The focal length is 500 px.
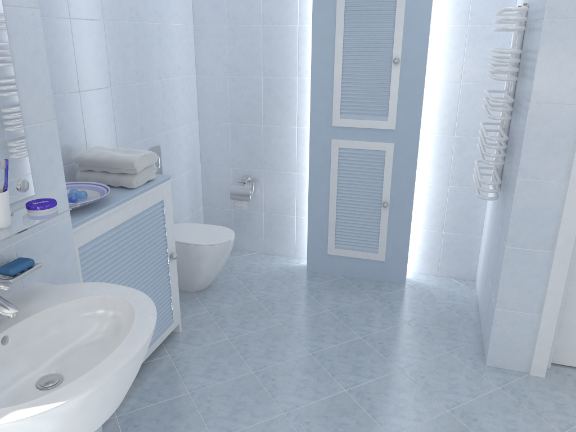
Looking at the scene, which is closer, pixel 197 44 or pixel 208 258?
pixel 208 258

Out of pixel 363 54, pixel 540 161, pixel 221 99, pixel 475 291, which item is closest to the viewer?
pixel 540 161

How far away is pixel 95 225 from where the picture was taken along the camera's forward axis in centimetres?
202

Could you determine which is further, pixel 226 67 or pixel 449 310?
pixel 226 67

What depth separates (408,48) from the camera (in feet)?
9.65

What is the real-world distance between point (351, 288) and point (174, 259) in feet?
4.24

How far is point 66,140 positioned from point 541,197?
2.22 metres

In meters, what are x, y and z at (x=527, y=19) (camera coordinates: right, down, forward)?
(1.16, -0.95, 2.41)

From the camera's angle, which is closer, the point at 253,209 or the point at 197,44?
the point at 197,44

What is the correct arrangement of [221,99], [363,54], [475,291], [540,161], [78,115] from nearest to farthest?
[540,161] < [78,115] < [363,54] < [475,291] < [221,99]

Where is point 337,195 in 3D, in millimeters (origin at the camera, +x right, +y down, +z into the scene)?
(334, -138, 3352)

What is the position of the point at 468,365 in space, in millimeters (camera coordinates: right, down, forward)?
(934, 774, 2577)

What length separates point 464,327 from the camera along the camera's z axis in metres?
2.92

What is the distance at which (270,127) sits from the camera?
3.55m

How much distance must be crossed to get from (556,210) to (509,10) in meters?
0.92

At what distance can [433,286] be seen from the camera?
341 centimetres

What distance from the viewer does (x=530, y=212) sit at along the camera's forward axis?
227cm

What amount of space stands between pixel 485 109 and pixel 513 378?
1.38 metres

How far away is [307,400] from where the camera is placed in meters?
2.32

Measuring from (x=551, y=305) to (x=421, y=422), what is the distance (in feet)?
2.76

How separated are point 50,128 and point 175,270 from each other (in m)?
1.27

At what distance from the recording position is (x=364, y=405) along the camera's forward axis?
229 cm

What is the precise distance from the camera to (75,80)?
2404 mm
